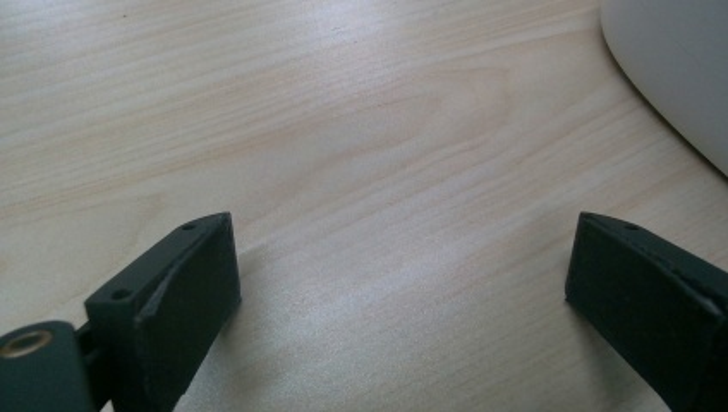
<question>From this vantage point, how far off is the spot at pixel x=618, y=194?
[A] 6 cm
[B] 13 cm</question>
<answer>[B]</answer>
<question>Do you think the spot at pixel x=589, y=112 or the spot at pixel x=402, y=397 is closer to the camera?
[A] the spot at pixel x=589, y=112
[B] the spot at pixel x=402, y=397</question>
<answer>[B]</answer>
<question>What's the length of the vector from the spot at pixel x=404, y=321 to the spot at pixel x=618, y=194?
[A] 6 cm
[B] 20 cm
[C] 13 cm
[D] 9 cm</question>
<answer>[D]</answer>
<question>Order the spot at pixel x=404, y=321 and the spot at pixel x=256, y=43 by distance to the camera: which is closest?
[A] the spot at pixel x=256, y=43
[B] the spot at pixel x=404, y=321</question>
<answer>[B]</answer>
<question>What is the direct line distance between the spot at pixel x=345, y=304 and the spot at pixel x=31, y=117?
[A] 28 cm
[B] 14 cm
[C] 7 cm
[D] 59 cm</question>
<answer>[B]</answer>
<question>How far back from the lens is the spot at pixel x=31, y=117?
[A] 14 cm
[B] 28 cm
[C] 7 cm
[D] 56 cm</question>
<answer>[A]</answer>
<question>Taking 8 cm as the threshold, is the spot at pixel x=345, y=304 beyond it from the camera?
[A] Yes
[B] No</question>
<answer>[A]</answer>
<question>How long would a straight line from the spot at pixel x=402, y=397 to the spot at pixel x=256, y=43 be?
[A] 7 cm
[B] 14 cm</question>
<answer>[B]</answer>
